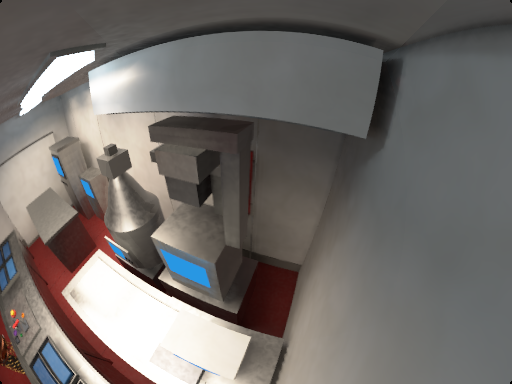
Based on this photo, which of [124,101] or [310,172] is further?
[310,172]

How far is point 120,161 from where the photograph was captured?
1.758 m

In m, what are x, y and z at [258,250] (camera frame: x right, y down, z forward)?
(0.042, 0.987, 3.132)

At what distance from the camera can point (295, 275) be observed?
307.0cm

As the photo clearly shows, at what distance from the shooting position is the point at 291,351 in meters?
1.306

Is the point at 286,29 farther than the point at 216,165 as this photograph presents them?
No

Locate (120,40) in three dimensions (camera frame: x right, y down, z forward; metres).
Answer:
(-0.702, -0.785, 0.590)

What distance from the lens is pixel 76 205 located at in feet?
11.562

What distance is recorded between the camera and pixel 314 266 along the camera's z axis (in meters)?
1.817

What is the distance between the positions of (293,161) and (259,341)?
1989 mm

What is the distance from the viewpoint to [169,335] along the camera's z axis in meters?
1.247

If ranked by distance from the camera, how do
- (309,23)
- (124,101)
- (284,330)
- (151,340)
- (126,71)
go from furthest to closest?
(284,330) > (151,340) > (124,101) > (126,71) > (309,23)

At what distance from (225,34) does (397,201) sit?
95.9 centimetres

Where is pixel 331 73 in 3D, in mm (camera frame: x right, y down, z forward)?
(301, -473, 623)

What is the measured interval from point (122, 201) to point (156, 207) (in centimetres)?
48.3

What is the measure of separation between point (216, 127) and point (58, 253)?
12.836 ft

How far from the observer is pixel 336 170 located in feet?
6.323

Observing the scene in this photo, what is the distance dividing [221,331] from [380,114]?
196.4cm

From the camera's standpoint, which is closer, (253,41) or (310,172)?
(253,41)

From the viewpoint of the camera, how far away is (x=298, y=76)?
0.673 m

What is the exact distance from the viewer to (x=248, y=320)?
7.812ft

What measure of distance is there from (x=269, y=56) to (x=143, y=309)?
259.5 cm

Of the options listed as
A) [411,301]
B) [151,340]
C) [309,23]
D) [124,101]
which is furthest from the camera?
[151,340]
